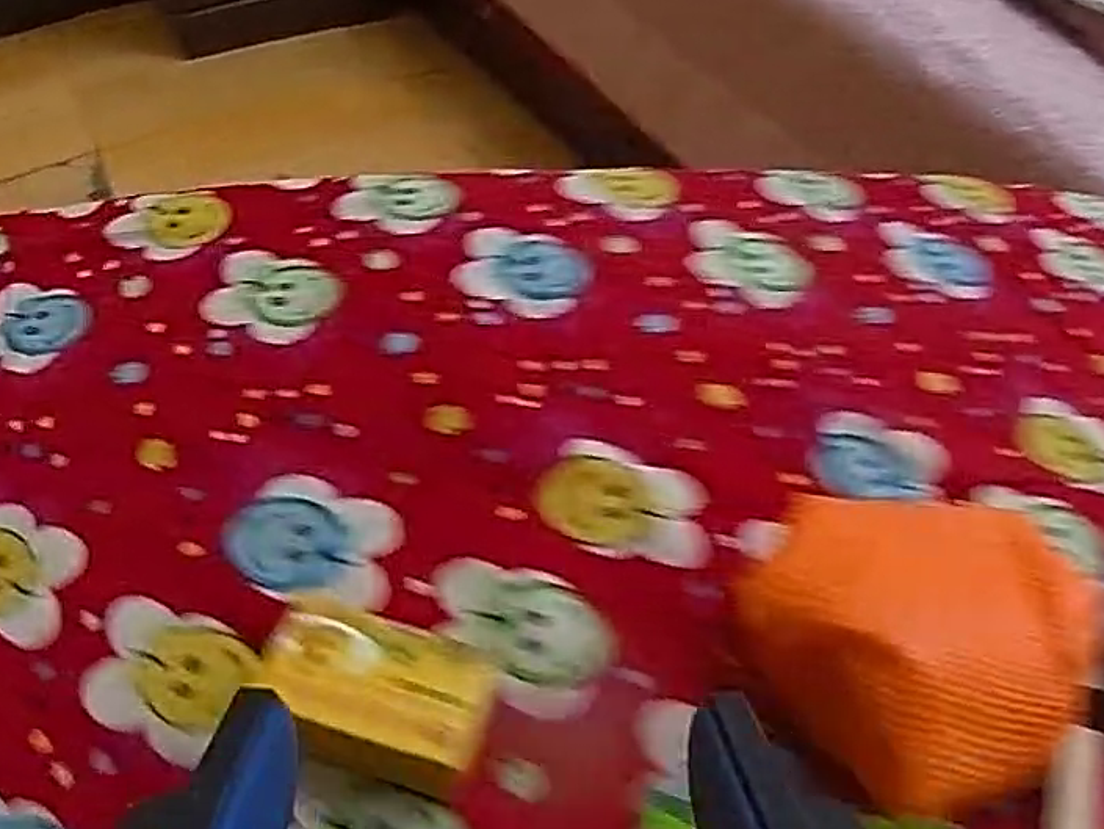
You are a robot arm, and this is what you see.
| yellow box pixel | (379, 688) |
